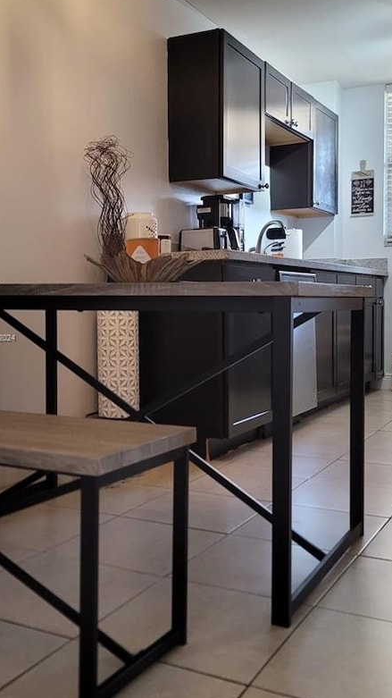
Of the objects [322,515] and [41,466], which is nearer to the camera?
[41,466]

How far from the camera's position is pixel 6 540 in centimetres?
212

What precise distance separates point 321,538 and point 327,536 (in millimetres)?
25

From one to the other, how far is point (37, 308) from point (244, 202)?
9.89 ft

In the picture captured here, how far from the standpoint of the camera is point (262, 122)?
4.24 meters

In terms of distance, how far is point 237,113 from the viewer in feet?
12.8

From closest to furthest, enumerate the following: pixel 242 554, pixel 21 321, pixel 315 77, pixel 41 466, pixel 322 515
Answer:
pixel 41 466, pixel 242 554, pixel 322 515, pixel 21 321, pixel 315 77

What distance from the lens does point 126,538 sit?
214 cm

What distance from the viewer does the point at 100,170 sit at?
3.14 meters

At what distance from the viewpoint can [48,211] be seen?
2.88 metres

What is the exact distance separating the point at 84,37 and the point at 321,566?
2403 millimetres

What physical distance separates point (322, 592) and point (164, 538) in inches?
21.7

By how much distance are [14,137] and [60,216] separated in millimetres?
386

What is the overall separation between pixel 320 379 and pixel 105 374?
1.72 meters

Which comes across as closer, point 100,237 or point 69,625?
point 69,625

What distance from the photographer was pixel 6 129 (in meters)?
2.64

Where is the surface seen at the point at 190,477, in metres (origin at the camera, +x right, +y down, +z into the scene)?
(-0.02, 0.51, 2.89)

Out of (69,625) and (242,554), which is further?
(242,554)

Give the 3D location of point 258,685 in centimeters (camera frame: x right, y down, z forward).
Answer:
(11, 61, 133)

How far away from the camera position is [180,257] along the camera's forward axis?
1.76 metres

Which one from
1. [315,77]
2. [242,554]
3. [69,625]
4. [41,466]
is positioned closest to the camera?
[41,466]

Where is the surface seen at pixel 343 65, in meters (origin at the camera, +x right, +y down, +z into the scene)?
(1.07, -2.05, 5.23)

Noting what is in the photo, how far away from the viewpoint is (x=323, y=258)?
593 cm
